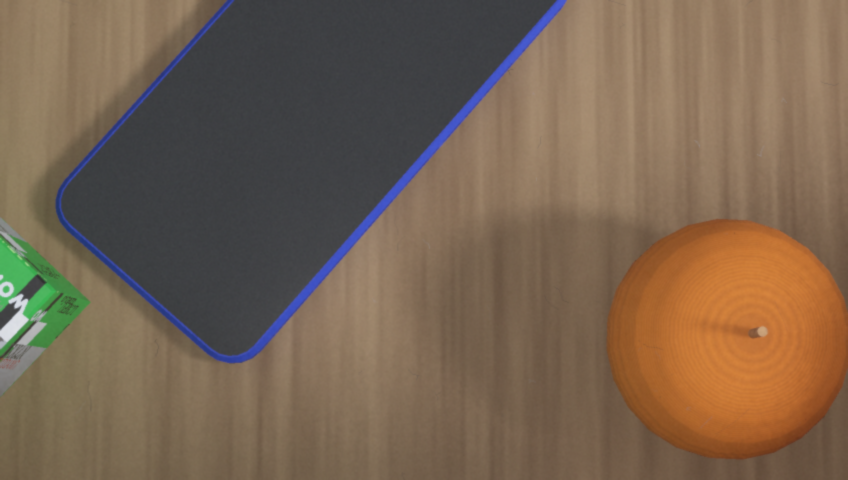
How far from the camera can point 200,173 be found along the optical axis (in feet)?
1.399

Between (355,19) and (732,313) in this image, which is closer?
(732,313)

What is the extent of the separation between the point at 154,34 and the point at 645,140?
0.492 ft

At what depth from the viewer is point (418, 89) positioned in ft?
1.411

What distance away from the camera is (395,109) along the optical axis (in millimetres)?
429

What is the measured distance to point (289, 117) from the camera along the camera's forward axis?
1.406ft

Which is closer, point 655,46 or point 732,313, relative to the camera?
point 732,313

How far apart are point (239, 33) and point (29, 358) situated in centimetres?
11.2

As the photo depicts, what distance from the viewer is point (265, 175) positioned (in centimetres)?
42.7

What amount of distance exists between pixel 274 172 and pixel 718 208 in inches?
5.18

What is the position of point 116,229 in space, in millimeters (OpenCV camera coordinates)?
(-89, -3, 424)

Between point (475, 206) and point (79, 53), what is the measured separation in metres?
0.127

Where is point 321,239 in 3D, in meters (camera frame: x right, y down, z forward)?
(-0.030, 0.000, 0.425)

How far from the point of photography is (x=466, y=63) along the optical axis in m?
0.431

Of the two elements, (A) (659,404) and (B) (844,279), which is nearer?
(A) (659,404)

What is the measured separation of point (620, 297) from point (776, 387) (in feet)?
0.159

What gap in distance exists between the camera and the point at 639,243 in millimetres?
434

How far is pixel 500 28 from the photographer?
432 millimetres

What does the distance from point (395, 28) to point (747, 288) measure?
5.16 inches

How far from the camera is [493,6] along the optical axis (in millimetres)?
433

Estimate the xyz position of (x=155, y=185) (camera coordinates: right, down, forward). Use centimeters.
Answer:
(-7.8, -1.6, 42.6)
